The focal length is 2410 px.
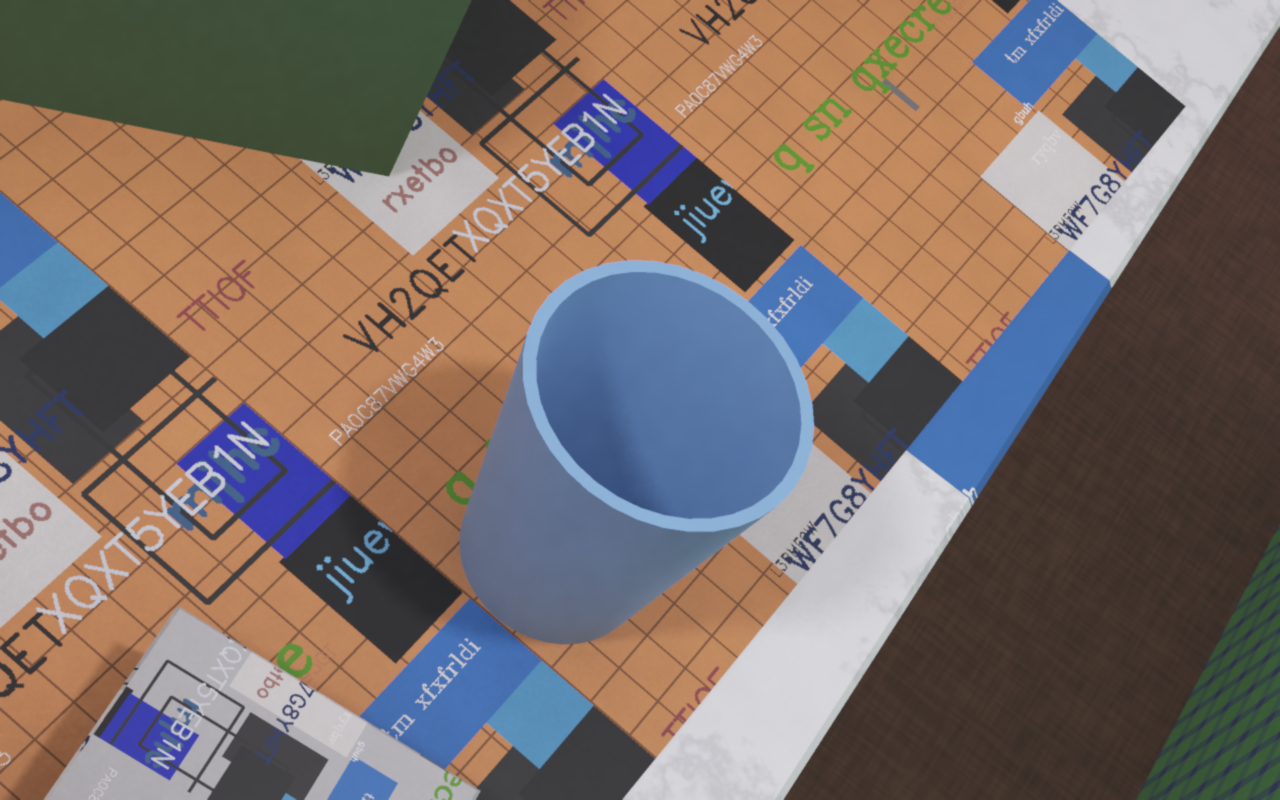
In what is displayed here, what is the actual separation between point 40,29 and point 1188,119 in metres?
0.354

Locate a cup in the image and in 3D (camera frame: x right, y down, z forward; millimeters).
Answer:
(642,428), at (1, 7, 571)

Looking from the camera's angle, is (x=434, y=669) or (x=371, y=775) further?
(x=434, y=669)

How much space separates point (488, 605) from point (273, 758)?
8.2 cm

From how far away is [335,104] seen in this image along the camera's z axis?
23.41 inches

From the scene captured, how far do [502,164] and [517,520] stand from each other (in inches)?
5.47

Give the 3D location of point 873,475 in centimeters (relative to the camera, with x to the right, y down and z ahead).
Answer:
(6.1, 2.0, 62.8)

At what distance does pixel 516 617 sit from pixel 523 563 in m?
0.026

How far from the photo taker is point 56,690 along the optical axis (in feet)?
1.706

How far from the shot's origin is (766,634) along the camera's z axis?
0.592 m

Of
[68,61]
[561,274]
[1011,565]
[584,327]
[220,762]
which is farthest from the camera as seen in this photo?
[1011,565]

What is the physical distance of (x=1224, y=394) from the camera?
1.936 meters

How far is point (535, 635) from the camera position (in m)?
0.566

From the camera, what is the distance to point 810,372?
63.7 centimetres

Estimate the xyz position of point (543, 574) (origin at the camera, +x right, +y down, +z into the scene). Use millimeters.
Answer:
(-21, 39, 537)

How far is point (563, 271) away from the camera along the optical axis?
0.625 metres

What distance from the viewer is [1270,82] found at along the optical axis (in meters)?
2.147
